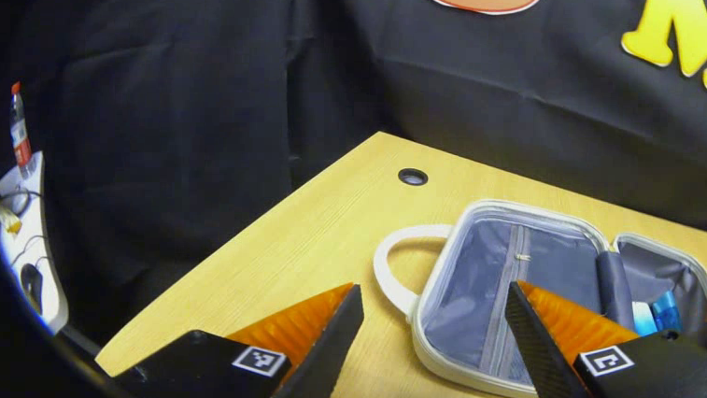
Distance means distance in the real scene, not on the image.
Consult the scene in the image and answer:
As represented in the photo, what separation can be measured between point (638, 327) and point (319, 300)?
1.276ft

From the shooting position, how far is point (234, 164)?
27.01 inches

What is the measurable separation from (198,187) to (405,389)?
0.647m

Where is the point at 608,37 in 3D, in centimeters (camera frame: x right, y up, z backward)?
(43.2, 32.4, -30.8)

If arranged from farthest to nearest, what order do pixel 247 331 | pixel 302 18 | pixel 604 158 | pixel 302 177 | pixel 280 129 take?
pixel 302 177
pixel 280 129
pixel 302 18
pixel 604 158
pixel 247 331

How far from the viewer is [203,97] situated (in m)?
0.556

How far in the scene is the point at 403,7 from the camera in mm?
474

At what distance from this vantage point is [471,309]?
0.243 m

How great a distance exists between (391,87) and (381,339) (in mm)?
529

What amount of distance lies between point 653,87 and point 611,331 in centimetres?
57.5

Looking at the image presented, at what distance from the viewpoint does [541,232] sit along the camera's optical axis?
1.097 feet

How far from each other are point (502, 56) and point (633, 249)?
451 mm

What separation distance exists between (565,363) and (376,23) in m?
0.645

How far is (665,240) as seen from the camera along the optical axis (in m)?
0.356

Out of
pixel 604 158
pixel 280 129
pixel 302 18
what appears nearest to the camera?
pixel 604 158

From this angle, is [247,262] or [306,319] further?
[247,262]

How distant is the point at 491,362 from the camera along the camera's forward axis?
0.193 metres

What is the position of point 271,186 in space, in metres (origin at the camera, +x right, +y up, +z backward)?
(-0.219, 0.032, -0.772)

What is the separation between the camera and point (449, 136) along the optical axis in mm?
583

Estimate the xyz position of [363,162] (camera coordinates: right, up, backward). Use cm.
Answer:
(1.8, 7.7, -55.5)

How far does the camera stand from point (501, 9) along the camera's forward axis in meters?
0.392

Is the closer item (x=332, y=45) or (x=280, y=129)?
(x=332, y=45)
